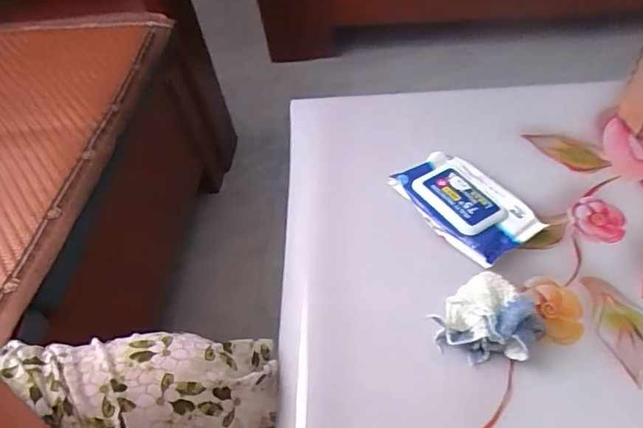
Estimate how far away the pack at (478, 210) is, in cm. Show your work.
Opposite edges: (389, 176), (547, 226)
Physical size ~ 17.7 cm
Size in the image = sqrt((547 - 389)**2 + (226 - 176)**2) = 166 px
Focal length ~ 490 px
Depth = focal length * physical size / size in the image = 490 * 17.7 / 166 = 52.2 cm
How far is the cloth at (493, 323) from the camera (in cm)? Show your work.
Opposite edges: (429, 317), (539, 317)
Physical size ~ 9.6 cm
Size in the image = 539 - 429 = 110 px
Depth = focal length * physical size / size in the image = 490 * 9.6 / 110 = 42.8 cm
